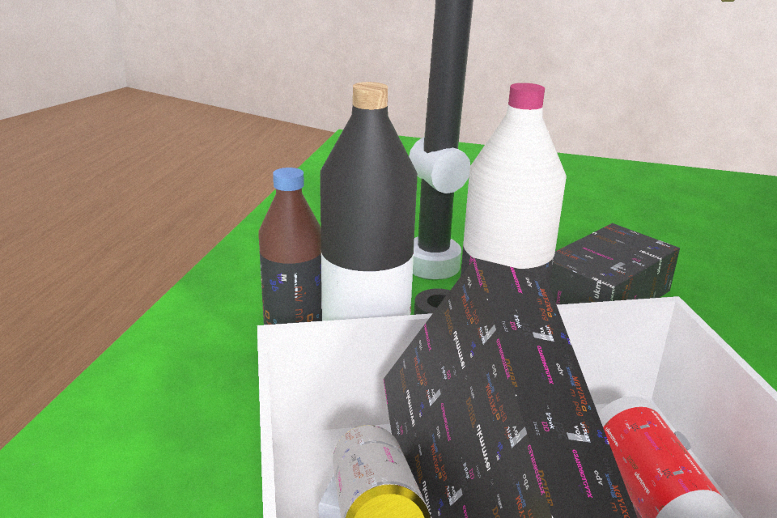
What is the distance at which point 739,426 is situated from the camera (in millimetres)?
612

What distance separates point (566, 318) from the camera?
0.684 metres

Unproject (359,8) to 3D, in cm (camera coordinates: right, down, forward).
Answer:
(-13.7, -119.7, 350.2)

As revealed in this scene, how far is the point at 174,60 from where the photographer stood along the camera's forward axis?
4.252 m

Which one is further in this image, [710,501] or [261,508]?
[261,508]

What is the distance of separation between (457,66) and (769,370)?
48.7cm

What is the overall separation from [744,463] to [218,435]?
462mm

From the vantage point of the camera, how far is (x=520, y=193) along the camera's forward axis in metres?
0.637

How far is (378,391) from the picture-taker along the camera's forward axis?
0.685 m

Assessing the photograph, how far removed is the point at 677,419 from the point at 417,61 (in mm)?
2960

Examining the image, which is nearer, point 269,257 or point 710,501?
point 710,501

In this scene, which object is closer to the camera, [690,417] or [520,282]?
[520,282]

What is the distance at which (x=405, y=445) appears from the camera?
0.566m

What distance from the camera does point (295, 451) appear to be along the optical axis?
669mm

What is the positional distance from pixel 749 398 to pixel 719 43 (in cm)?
255.5

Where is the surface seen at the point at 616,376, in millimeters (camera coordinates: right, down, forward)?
(227, 117, 729)

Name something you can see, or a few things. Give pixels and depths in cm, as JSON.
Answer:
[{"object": "box", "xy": [613, 267], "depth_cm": 87.5}]

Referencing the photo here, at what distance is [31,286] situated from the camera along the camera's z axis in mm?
2361
